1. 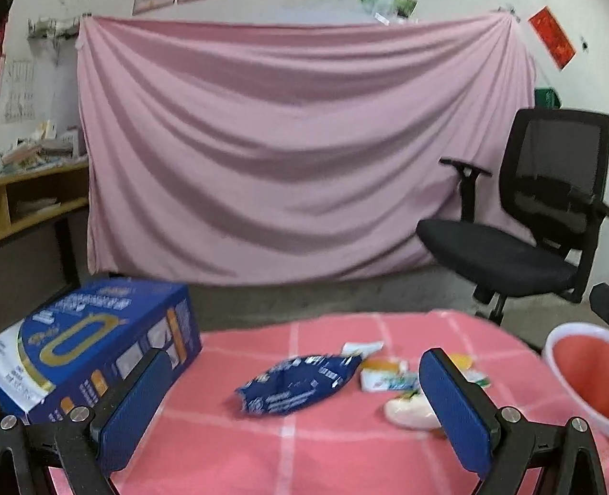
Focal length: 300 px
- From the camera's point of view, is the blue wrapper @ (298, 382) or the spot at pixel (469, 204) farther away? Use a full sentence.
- When the spot at pixel (469, 204) and the blue wrapper @ (298, 382) are compared by camera distance, the farther is the spot at pixel (469, 204).
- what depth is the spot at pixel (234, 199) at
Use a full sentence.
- Seen from the camera, the spot at pixel (234, 199) lies at a depth of 96.6 centimetres.
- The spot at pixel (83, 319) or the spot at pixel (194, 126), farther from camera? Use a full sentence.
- Measured from the camera, the farther of the spot at pixel (83, 319) and the spot at pixel (194, 126) is the spot at pixel (194, 126).
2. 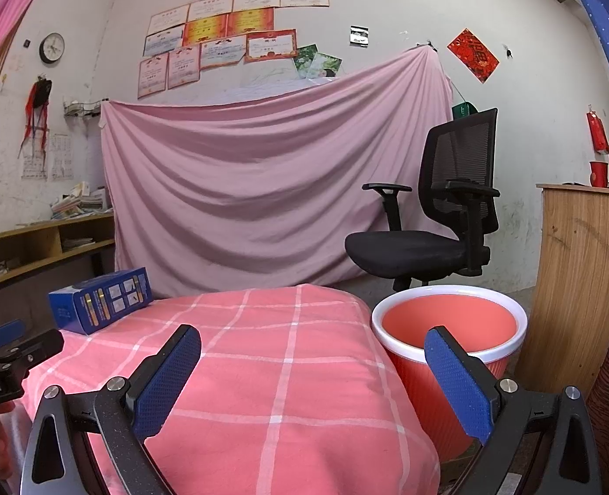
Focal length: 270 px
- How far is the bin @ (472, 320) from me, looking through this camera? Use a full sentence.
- From where the picture was taken, the bin @ (472, 320) is about 45.5 centimetres away.
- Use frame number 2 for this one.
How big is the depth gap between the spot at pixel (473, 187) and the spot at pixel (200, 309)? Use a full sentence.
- The spot at pixel (473, 187) is farther from the camera than the spot at pixel (200, 309) by 11.1 centimetres.
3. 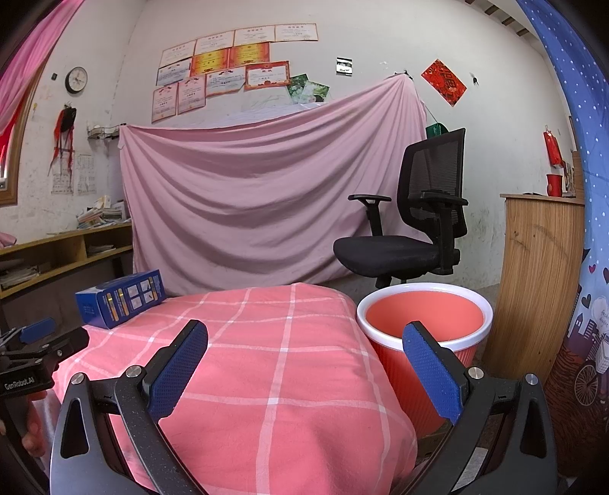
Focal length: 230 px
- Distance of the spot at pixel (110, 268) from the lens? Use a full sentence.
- The photo places the spot at pixel (110, 268) at a depth of 119.9 centimetres.
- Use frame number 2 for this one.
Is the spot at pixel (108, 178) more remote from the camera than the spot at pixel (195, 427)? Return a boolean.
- True
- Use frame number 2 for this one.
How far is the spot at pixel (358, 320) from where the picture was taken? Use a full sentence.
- The camera's distance to the spot at pixel (358, 320) comes out to 38.9 centimetres.
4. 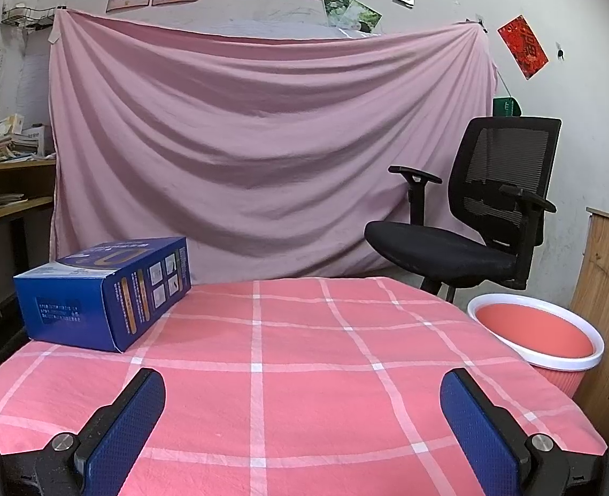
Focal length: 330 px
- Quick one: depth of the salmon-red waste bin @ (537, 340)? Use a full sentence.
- The salmon-red waste bin @ (537, 340) lies at roughly 53.2 centimetres from the camera.
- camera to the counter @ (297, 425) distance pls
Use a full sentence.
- The photo places the counter @ (297, 425) at a depth of 20.1 centimetres.
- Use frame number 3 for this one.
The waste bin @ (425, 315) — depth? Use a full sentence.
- The waste bin @ (425, 315) is at a depth of 49.2 centimetres.
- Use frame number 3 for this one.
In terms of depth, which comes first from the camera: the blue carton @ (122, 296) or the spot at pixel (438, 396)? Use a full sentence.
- Looking at the blue carton @ (122, 296) and the spot at pixel (438, 396), the camera sits closer to the spot at pixel (438, 396).
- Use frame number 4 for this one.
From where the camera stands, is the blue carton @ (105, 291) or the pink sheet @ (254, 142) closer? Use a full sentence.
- Between the pink sheet @ (254, 142) and the blue carton @ (105, 291), the nearer to the camera turns out to be the blue carton.
